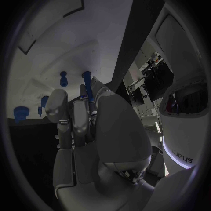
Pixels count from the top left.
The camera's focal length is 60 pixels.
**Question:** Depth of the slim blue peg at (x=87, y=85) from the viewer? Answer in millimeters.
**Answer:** Approximately 127 millimeters

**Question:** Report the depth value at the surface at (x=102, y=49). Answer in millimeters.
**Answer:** Approximately 89 millimeters

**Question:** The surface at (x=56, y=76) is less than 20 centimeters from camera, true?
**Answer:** Yep

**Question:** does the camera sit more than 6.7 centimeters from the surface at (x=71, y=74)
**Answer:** Yep

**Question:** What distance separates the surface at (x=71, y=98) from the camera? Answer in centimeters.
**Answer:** Approximately 20.2 centimeters

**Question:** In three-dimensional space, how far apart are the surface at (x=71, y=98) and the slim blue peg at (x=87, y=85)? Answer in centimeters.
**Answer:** Approximately 11.4 centimeters

